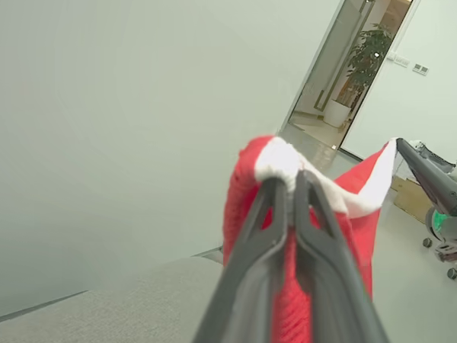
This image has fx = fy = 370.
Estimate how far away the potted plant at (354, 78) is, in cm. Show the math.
True size ≈ 123.8 cm
Edges: (331, 124), (382, 25)
Apparent size = √((382 - 331)² + (124 - 25)²) = 111 px
Distance = focal length · true size / apparent size = 370 · 123.8 / 111 = 412.7 cm
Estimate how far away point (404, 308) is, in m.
1.83
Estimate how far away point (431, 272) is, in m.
2.36
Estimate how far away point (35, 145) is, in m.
0.67
